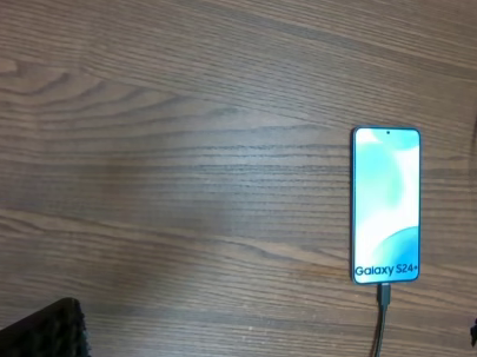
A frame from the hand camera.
From the hand's current position, the phone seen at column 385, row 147 is to the right.
The forward offset of the phone from the gripper's fingertips along the gripper's pointing direction is 29 cm.
